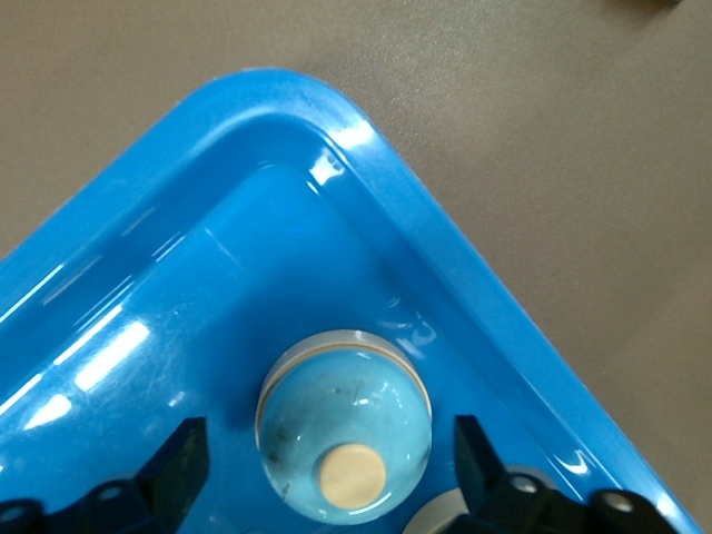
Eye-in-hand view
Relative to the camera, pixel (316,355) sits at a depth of 5.6 in.
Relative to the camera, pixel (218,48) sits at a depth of 5.8 in.
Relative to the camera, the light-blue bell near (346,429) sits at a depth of 5.0 in.
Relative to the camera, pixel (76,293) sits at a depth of 5.4 in.
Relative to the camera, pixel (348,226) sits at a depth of 6.1 in.
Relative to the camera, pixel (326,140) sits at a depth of 4.8 in.
